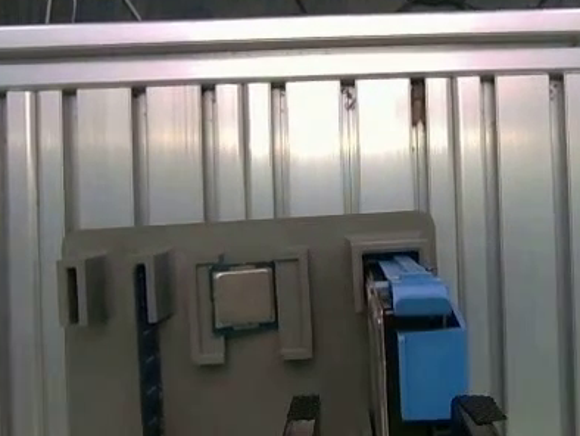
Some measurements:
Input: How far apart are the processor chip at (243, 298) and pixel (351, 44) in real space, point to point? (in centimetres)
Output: roughly 15 centimeters
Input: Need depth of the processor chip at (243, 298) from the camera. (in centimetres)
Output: roughly 32 centimeters
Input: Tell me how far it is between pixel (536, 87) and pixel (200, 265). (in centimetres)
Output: roughly 21 centimeters
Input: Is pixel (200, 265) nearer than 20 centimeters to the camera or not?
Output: nope
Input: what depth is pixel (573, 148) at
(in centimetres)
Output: roughly 32 centimeters
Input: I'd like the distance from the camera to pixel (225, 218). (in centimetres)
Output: roughly 34 centimeters
